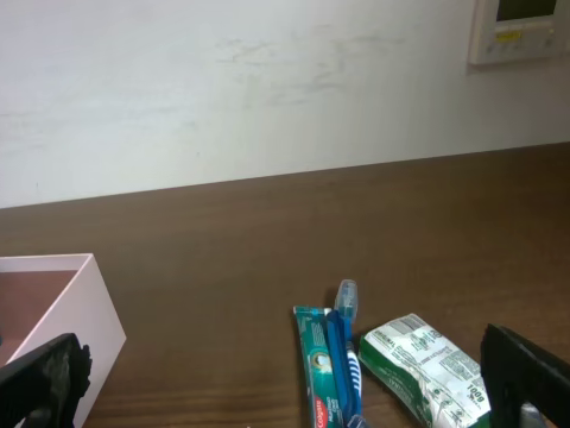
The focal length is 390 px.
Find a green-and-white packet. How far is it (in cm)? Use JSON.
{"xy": [430, 373], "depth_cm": 24.4}
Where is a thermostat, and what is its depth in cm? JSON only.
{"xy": [520, 31], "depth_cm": 53.7}
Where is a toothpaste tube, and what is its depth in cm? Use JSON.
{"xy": [311, 315], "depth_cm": 32.8}
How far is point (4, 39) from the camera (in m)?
0.51
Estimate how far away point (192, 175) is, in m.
0.62
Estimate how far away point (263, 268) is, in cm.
41.7
